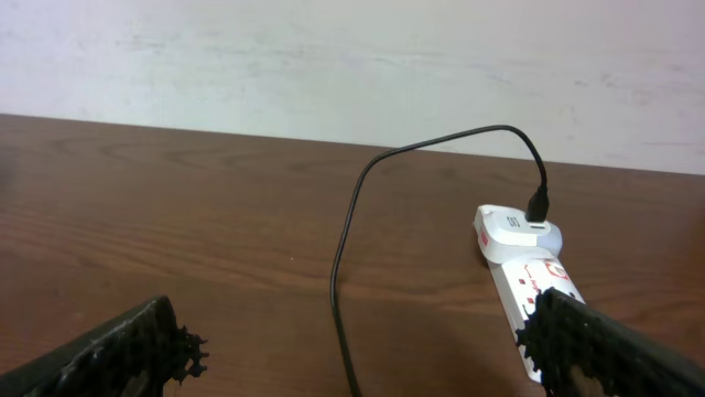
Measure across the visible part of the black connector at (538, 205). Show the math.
Physical size ≈ 3.7 cm
Opposite edges: (534, 222), (543, 185)
Size in pixels = √((543 − 534)² + (222 − 185)²) = 38 px
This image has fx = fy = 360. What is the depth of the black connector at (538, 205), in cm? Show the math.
Distance from the camera = focal length × physical size / size in pixels = 360 × 3.7 / 38 = 35.1 cm
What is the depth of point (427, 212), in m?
0.441
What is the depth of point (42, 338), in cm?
27.1
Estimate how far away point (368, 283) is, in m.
0.337
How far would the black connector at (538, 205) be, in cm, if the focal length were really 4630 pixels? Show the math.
Distance from the camera = focal length × physical size / size in pixels = 4630 × 3.7 / 38 = 450.8 cm
